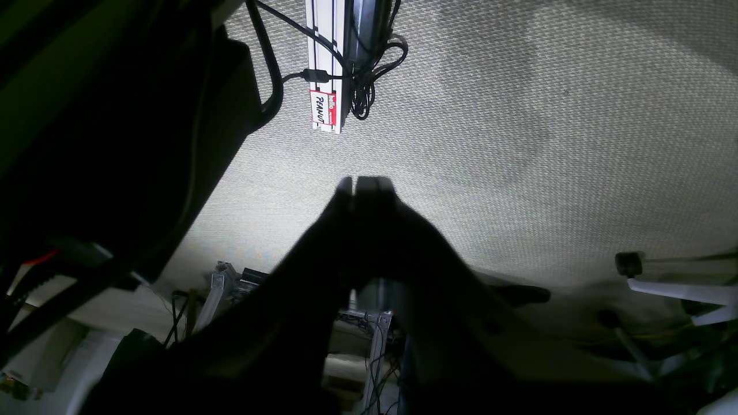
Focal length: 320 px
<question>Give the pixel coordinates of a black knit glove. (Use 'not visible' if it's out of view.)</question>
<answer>not visible</answer>
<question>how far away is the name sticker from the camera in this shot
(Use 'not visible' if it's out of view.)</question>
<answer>Around 0.637 m</answer>
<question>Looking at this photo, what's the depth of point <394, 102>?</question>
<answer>Around 0.663 m</answer>
